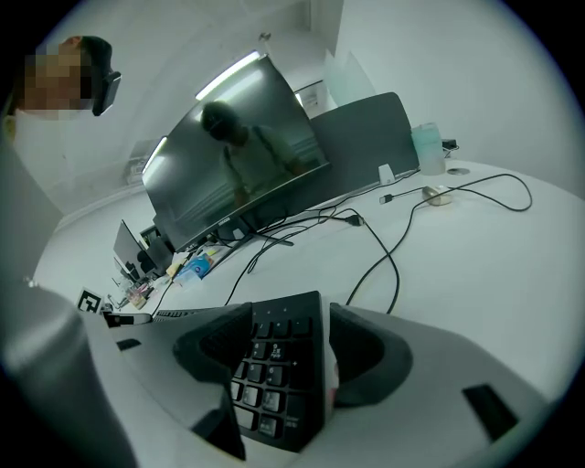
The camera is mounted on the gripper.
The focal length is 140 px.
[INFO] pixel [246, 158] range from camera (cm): 28.7
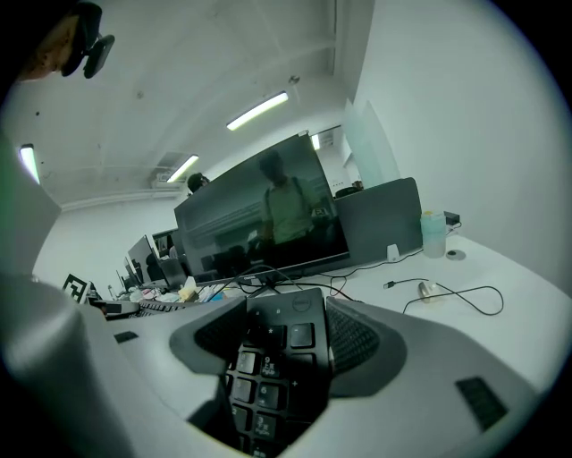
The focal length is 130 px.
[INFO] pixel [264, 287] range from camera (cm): 48.6
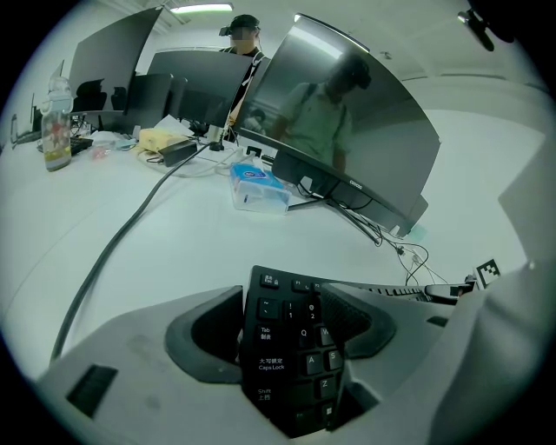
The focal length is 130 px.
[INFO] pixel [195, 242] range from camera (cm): 13.0
